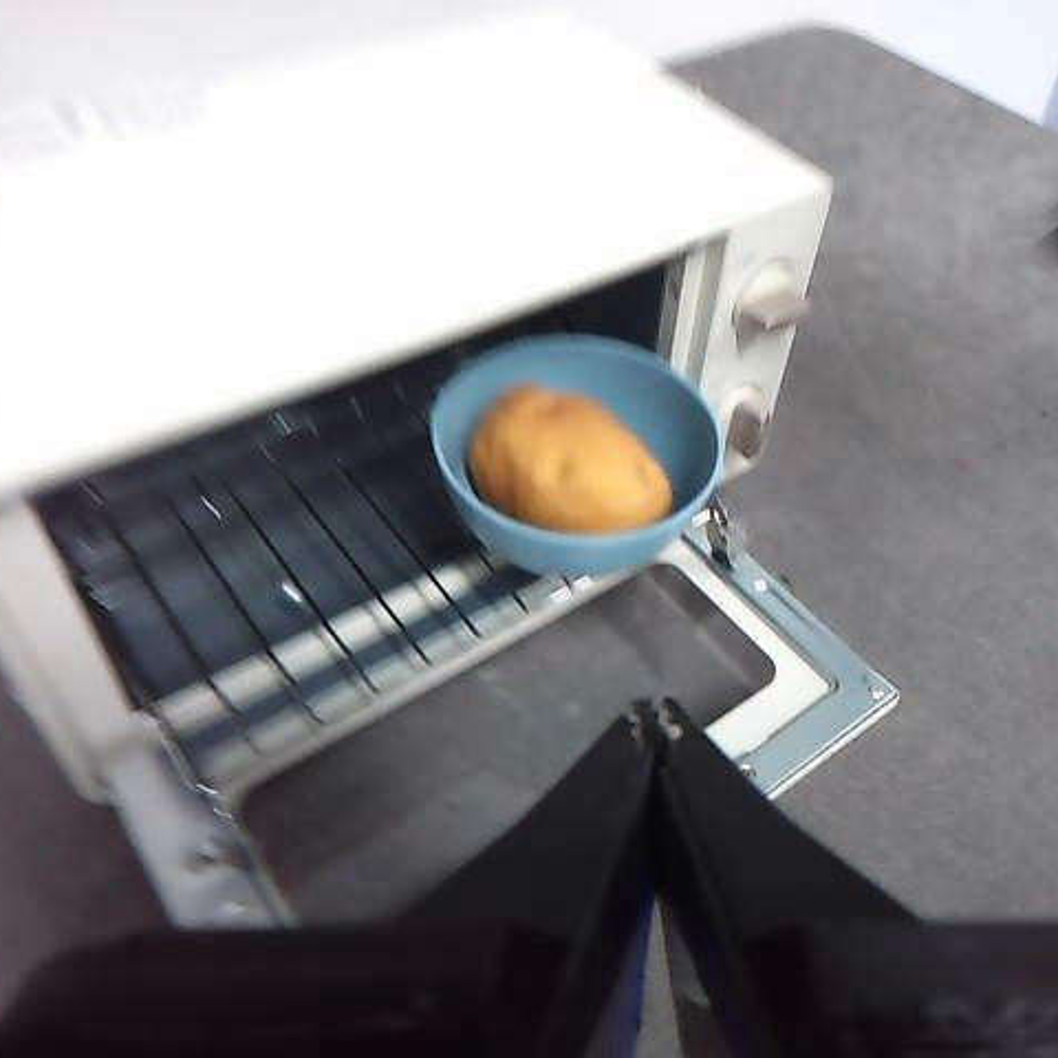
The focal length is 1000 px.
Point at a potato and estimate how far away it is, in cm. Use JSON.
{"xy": [560, 463], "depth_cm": 40.7}
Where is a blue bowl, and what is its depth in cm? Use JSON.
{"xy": [629, 380], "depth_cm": 45.2}
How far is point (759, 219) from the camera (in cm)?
41.5
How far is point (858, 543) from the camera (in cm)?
57.5
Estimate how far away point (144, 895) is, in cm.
40.4
